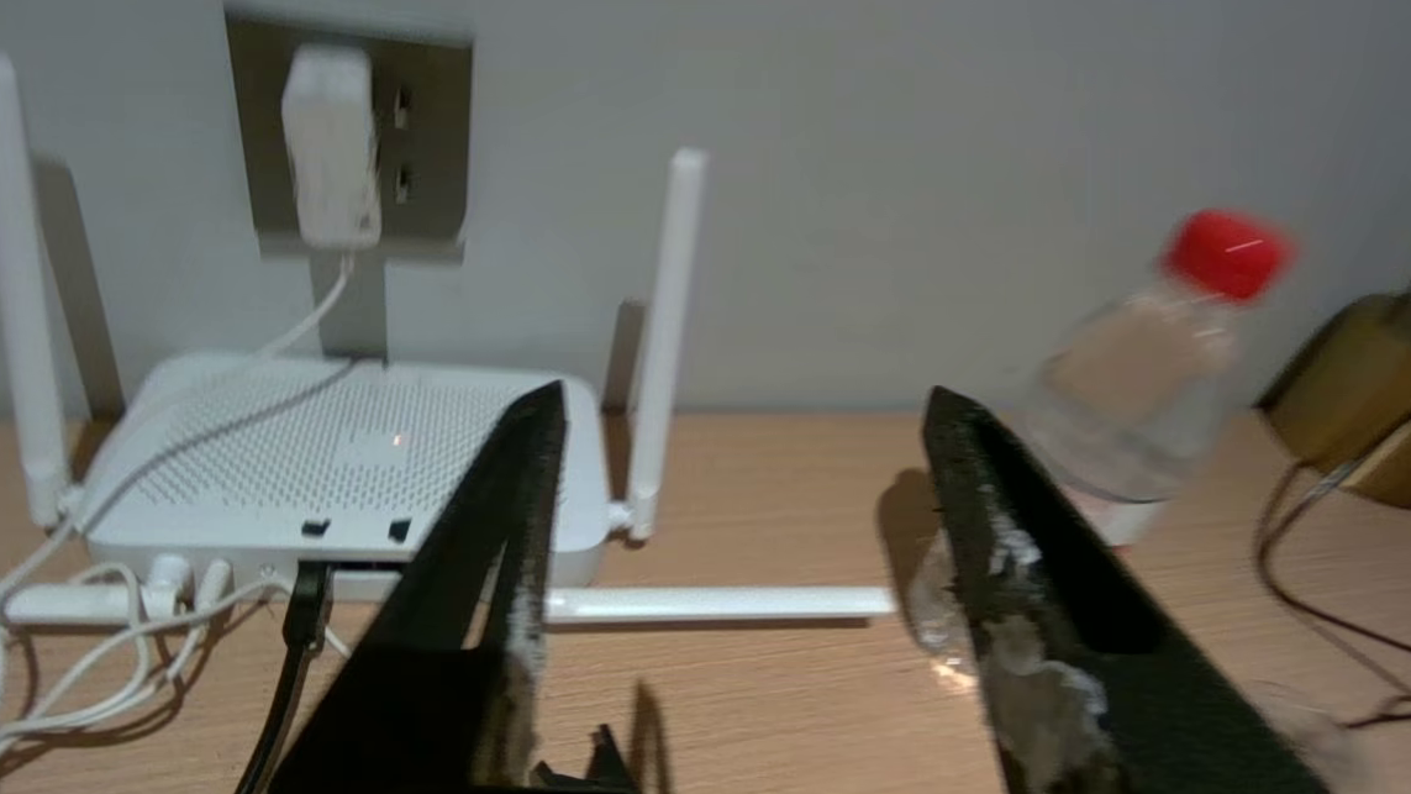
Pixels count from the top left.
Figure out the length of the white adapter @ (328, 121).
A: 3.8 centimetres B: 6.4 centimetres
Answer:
B
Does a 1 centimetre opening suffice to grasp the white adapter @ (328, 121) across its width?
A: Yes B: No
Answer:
B
